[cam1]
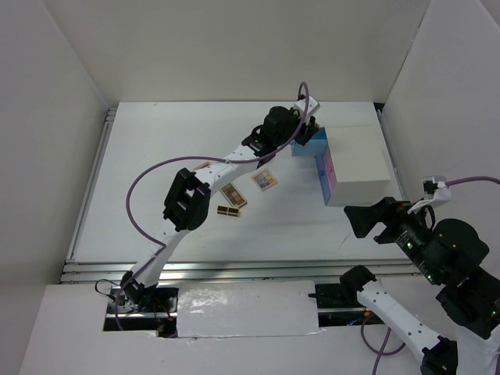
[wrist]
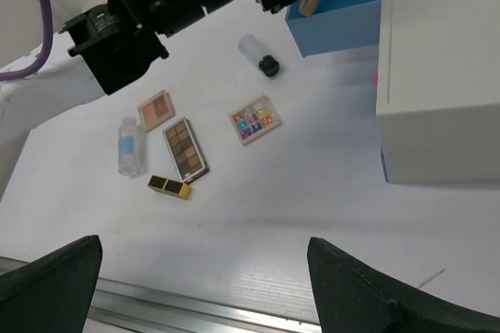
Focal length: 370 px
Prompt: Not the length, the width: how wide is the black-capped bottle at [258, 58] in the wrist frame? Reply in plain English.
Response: That'd be about 0.039 meters.

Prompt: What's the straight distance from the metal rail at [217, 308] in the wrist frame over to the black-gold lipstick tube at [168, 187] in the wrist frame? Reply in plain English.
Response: That's roughly 0.212 meters.

